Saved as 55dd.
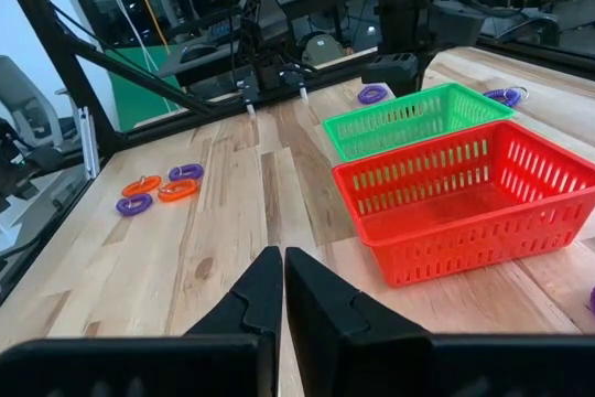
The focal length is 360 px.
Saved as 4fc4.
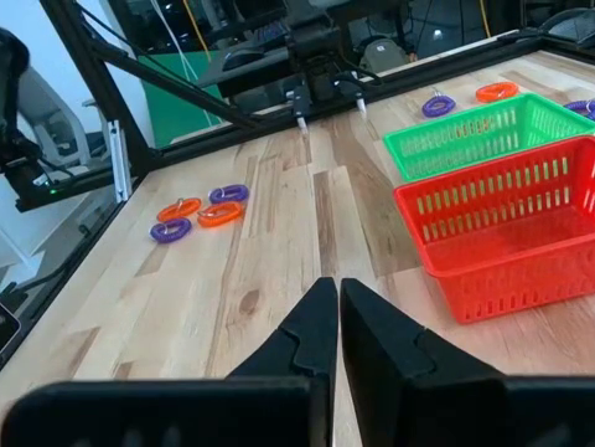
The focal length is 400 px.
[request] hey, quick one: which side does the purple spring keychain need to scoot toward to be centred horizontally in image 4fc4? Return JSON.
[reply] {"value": "right"}
